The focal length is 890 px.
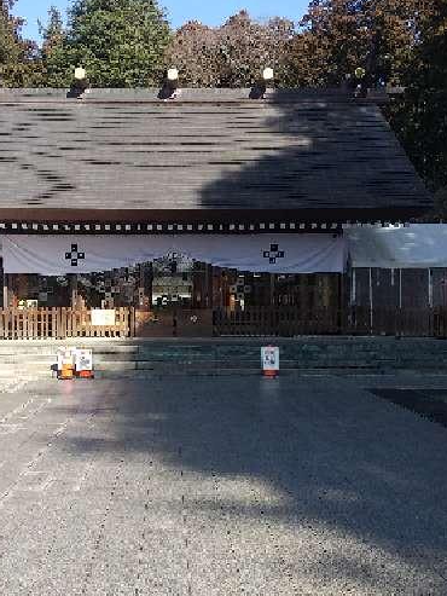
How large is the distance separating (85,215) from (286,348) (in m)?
6.56

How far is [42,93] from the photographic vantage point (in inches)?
1164

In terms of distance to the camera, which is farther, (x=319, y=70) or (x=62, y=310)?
(x=319, y=70)

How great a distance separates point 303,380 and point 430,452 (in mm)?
9074

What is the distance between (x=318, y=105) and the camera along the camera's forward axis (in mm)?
29215

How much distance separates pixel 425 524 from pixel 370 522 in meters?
0.42

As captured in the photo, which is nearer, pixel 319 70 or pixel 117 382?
pixel 117 382

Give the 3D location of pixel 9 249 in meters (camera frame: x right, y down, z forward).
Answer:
(-5.90, -1.33, 24.31)

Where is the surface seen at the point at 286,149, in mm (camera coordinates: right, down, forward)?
(1898, -4465, 27024)

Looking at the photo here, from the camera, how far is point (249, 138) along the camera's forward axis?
27.5 meters

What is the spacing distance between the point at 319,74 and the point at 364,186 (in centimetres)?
2136

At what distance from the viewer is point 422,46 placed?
40535 millimetres

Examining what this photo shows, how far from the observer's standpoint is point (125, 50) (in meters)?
45.7

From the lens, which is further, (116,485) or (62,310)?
(62,310)

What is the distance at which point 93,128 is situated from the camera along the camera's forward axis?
2774cm

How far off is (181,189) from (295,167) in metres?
3.55

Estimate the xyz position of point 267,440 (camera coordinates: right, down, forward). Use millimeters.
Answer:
(532, 1725, 10773)

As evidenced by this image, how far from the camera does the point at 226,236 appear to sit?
979 inches

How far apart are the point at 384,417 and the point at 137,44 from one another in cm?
3720

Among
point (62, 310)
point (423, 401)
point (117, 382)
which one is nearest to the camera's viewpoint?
point (423, 401)

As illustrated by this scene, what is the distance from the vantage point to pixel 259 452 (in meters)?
9.89

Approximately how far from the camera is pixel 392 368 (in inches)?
827

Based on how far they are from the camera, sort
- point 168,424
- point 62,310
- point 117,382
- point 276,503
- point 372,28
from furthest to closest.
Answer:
point 372,28, point 62,310, point 117,382, point 168,424, point 276,503
